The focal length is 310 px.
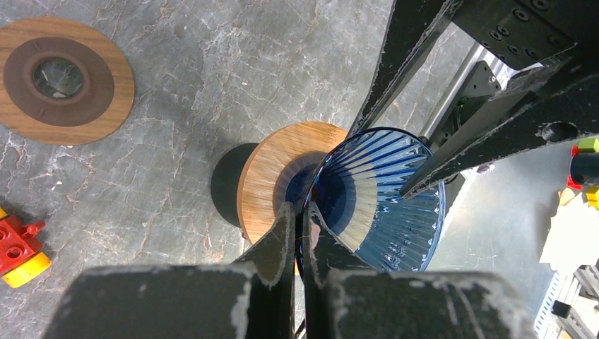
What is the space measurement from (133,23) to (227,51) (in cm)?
8.5

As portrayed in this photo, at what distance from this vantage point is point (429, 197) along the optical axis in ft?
0.569

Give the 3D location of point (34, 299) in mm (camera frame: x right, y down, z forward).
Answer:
(-221, 106, 248)

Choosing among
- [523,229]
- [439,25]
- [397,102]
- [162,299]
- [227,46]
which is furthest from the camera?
[523,229]

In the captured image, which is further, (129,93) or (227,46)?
(227,46)

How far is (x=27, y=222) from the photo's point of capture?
24.4 cm

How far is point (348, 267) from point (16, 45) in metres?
0.295

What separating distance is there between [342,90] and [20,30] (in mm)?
299

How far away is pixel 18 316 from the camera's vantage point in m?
0.244

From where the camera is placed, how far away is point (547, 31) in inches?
4.16

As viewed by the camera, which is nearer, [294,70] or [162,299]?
[162,299]

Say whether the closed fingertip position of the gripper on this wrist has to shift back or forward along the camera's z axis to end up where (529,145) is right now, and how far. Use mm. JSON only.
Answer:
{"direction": "back", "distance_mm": 46}

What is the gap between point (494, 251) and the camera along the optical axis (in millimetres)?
525

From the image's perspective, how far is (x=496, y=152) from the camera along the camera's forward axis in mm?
112

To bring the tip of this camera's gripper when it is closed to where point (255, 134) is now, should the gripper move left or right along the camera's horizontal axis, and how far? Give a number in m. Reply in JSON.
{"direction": "left", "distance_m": 0.050}

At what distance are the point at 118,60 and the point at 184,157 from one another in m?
0.098

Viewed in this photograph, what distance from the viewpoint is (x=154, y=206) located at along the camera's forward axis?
0.285 meters

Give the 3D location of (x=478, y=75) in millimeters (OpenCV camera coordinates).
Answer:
(272, -149, 473)

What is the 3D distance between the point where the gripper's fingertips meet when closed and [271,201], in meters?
0.039

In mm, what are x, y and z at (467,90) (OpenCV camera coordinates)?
(248, -121, 462)

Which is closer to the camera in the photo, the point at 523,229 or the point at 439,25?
the point at 439,25

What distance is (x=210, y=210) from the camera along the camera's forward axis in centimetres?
30.9

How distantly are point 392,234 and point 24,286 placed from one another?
29.1 cm

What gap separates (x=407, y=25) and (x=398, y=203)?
11.0 cm

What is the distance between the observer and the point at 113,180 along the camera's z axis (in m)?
0.269

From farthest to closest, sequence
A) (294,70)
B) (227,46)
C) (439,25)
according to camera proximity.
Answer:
(294,70) > (227,46) > (439,25)

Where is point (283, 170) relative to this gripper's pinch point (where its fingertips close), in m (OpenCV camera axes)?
(-0.011, -0.019, 0.037)
